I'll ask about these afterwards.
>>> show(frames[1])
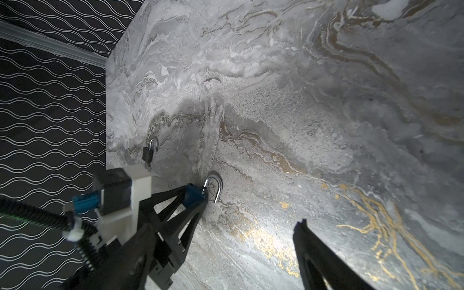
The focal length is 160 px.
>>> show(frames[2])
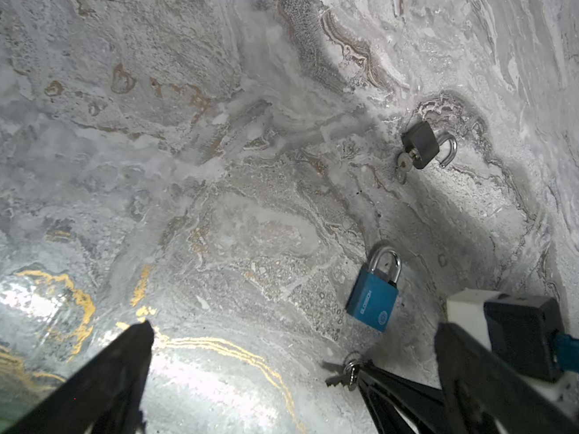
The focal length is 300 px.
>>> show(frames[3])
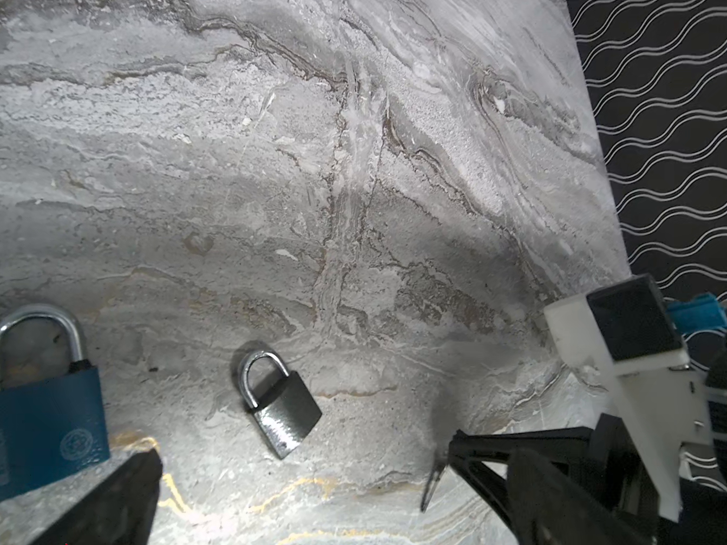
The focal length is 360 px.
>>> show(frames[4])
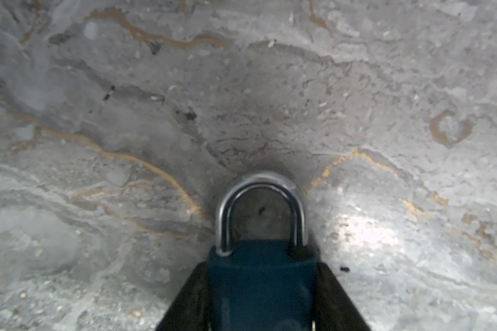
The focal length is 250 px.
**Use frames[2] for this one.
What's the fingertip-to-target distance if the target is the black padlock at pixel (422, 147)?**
About 22.0 centimetres.

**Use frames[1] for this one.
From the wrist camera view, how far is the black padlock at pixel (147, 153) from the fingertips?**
Distance is 34.2 centimetres.

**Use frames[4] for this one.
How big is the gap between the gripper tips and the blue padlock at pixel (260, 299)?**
About 1.3 centimetres.

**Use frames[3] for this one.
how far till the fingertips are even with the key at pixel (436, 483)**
Roughly 10.2 centimetres ahead of the tips.

